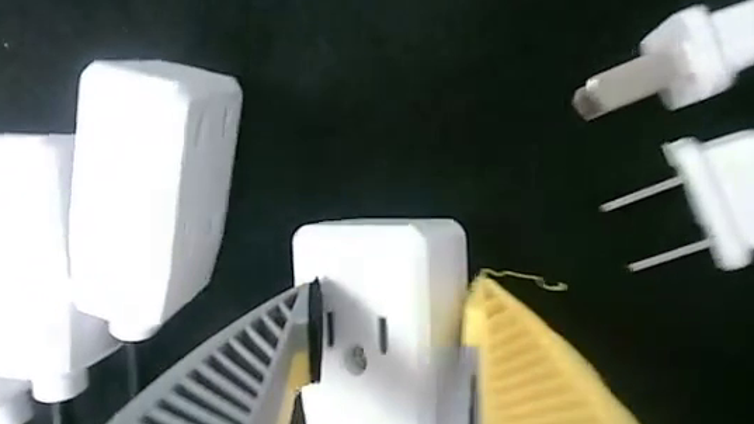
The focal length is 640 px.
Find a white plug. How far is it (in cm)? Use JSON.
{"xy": [156, 121], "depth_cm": 11.2}
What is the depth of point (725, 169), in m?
0.107
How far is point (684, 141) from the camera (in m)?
0.111
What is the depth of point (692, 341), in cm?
12.5
